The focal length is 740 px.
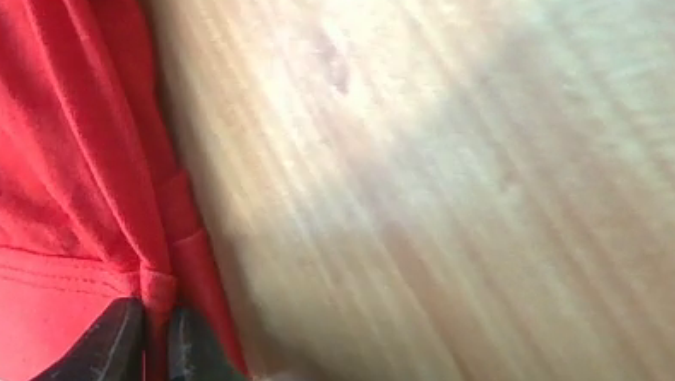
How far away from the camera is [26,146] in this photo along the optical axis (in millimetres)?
145

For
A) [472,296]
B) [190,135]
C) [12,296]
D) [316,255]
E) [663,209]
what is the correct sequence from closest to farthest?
[663,209], [472,296], [316,255], [190,135], [12,296]

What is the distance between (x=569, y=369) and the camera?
3.29 inches

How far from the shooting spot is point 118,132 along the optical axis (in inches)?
5.28

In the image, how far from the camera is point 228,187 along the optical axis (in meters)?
0.135

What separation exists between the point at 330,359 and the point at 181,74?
60mm

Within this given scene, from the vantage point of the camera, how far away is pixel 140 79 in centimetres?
14.1

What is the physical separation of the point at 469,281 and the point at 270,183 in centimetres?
4.2

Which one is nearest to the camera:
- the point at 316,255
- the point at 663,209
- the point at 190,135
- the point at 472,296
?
the point at 663,209

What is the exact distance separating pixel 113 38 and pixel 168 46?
0.036 ft

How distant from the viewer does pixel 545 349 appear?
0.280ft

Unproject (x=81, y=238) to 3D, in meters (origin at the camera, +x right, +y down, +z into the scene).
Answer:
(-0.055, 0.010, 0.150)

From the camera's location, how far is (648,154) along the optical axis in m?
0.070

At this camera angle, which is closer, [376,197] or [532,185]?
[532,185]

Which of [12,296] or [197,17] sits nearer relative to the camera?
[197,17]

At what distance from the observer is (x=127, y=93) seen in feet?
0.455

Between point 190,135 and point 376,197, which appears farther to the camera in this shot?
point 190,135

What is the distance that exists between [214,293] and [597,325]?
0.082 m

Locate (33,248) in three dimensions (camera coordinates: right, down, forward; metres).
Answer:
(-0.070, 0.013, 0.159)

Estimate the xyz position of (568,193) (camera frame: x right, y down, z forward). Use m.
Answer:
(0.022, 0.000, 0.078)

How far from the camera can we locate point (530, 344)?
0.087 metres

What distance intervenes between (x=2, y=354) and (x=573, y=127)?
158mm
